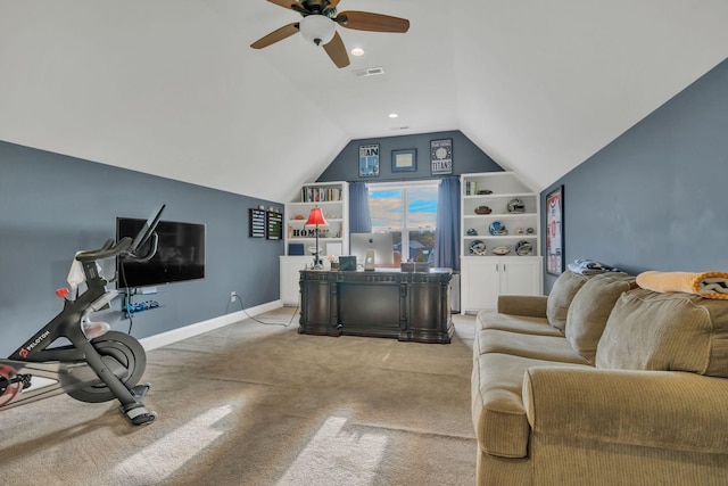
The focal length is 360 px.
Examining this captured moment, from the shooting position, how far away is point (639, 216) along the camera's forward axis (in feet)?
8.02

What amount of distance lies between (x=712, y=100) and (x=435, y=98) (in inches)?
132

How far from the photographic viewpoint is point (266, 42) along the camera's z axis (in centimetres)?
254

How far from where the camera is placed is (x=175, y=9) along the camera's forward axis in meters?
2.65

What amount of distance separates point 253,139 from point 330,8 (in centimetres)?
270

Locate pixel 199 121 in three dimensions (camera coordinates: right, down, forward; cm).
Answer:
(-170, -126, 371)

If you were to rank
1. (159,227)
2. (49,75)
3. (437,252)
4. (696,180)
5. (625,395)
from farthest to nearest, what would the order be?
(437,252), (159,227), (49,75), (696,180), (625,395)

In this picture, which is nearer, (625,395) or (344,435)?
(625,395)

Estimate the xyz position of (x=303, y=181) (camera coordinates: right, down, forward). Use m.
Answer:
(-1.12, -1.13, 6.63)

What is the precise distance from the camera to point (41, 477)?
1719mm

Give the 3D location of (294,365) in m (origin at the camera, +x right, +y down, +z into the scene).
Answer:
(-0.65, 1.13, 3.32)

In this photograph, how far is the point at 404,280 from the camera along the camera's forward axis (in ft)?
13.8

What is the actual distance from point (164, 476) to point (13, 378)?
135 cm

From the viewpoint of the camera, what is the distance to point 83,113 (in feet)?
9.43

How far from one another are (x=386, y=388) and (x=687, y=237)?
211 centimetres

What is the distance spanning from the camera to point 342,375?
3.08m

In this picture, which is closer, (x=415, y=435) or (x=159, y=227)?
(x=415, y=435)

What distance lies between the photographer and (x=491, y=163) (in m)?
6.05

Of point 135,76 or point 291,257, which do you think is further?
point 291,257

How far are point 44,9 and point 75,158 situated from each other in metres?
1.34

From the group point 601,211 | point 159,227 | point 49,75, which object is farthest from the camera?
point 159,227

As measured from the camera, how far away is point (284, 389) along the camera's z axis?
275 centimetres

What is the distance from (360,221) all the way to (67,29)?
466 centimetres
